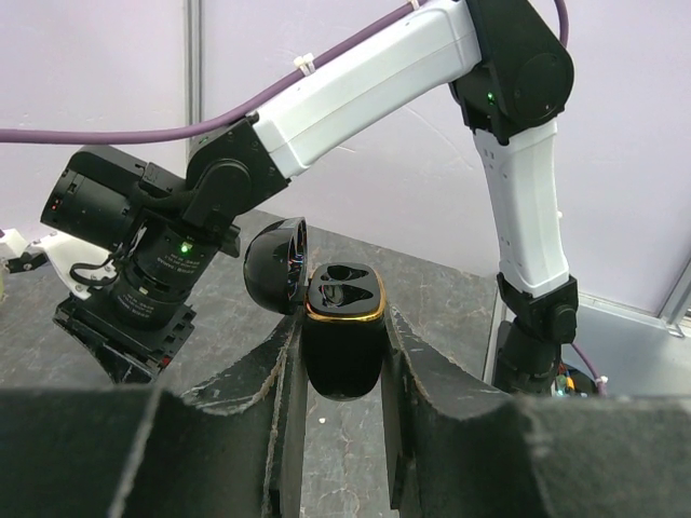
Which one is more in the foreground, the spot at x=368, y=114 or the spot at x=217, y=33? -> spot at x=368, y=114
Identify whichever of the spot at x=193, y=84 and the spot at x=646, y=201 lies farther from the camera. -> spot at x=193, y=84
Could you check which is nearer to the camera, the spot at x=618, y=138 or the spot at x=504, y=294? -> spot at x=504, y=294
The spot at x=27, y=126 is how far from the camera? Use mm. Number only. -> 637
